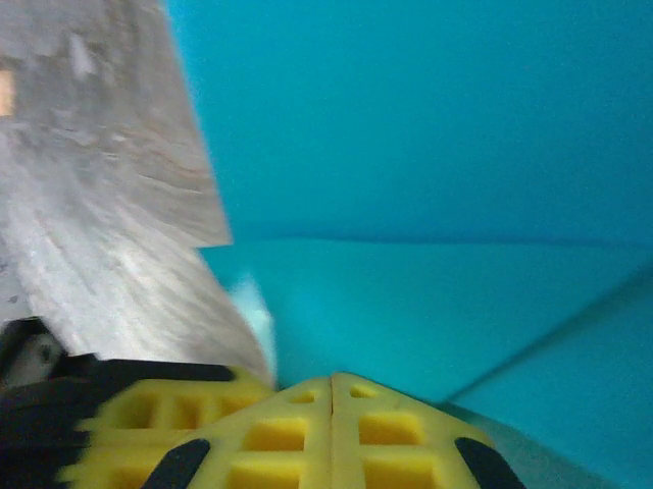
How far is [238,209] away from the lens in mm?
109

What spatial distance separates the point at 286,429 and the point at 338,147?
0.054 metres

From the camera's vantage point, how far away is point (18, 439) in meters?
0.091

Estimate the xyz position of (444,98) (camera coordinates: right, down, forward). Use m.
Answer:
(0.018, -0.023, 0.061)

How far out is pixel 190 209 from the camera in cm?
13.3

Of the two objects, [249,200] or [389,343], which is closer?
[389,343]

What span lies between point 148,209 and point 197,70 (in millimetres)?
74

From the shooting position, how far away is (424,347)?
0.077 meters

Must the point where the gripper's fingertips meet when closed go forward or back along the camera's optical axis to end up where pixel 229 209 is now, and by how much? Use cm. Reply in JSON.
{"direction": "forward", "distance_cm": 1.9}

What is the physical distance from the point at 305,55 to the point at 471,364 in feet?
0.214

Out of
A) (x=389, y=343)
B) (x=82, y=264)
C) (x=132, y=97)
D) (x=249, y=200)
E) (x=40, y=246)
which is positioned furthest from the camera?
(x=40, y=246)

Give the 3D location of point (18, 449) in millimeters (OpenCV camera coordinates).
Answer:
(-70, 46, 90)

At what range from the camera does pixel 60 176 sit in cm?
23.9

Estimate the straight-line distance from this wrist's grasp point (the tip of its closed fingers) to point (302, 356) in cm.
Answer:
1.6

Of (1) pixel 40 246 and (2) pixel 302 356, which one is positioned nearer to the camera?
(2) pixel 302 356

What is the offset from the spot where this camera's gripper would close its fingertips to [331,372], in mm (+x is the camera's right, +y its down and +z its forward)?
(0, -4, 6)

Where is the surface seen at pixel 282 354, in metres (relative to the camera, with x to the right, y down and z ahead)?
(-0.013, 0.031, 0.112)

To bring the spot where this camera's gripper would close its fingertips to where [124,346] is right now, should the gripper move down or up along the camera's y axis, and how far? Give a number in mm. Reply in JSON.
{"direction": "down", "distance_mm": 30}

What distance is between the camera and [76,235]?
256 mm

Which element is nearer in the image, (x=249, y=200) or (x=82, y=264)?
(x=249, y=200)

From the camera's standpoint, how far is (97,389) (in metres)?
0.104

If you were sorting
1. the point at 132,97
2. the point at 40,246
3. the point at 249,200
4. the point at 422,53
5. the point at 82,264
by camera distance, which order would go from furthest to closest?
the point at 40,246 > the point at 82,264 > the point at 132,97 > the point at 249,200 > the point at 422,53

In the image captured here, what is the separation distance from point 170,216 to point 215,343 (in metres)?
0.051

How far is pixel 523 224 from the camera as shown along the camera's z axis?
59 millimetres

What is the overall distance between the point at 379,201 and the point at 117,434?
0.273ft

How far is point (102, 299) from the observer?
0.259m
